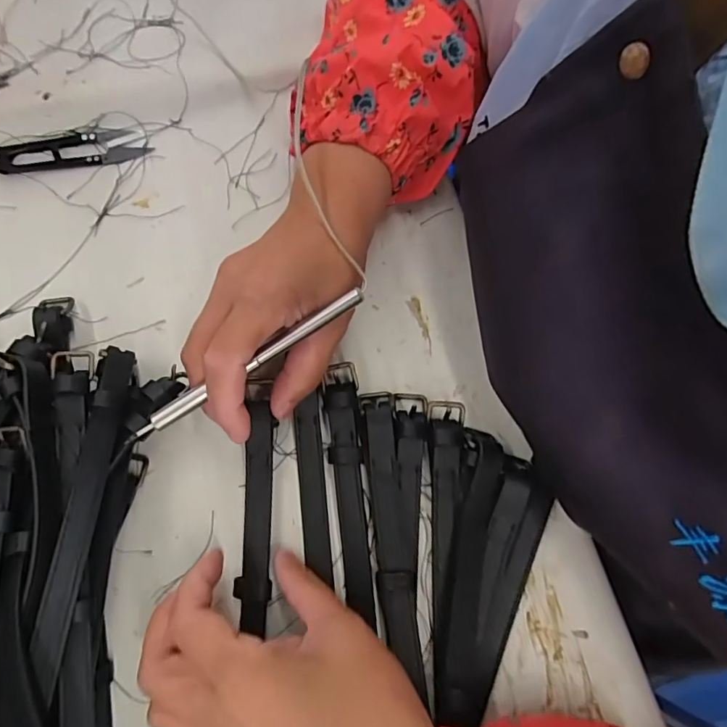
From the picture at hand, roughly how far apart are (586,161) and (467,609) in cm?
22.7

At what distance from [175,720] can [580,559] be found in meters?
0.225

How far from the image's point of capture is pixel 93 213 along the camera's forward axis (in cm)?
31.2

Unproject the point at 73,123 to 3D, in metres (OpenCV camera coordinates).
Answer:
(-0.196, -0.161, 0.314)

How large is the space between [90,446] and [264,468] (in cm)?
9.4

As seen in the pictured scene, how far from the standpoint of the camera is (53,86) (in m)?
0.315

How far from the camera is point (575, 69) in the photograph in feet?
0.692

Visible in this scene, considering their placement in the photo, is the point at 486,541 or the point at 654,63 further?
the point at 486,541

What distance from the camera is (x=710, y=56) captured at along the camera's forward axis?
0.615 feet

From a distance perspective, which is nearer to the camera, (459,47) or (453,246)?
(459,47)

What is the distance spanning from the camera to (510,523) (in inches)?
11.68

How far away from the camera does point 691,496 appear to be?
0.697 ft

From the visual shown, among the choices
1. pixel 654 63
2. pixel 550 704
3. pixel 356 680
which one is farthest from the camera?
pixel 550 704

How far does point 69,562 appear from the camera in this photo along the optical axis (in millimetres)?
230

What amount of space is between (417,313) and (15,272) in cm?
25.9

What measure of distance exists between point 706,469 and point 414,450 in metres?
0.137

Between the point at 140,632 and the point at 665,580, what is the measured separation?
0.255 m

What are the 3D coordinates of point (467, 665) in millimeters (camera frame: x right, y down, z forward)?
(51, 156, 274)

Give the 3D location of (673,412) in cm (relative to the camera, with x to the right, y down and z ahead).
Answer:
(11.6, 1.9, 21.3)

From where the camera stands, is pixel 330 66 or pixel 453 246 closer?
pixel 330 66

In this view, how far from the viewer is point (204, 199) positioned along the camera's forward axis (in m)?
0.327

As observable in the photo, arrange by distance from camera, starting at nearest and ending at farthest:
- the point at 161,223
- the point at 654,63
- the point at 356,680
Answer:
the point at 654,63 < the point at 356,680 < the point at 161,223

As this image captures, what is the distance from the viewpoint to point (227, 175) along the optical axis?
33.6 cm
